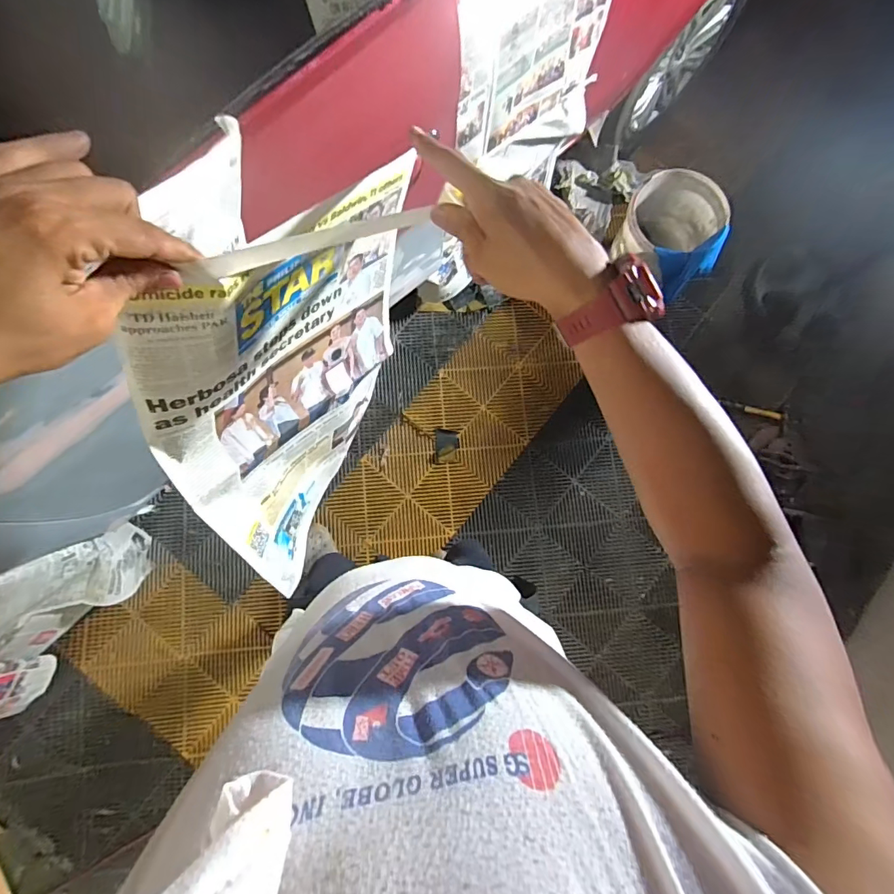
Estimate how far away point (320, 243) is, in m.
0.336
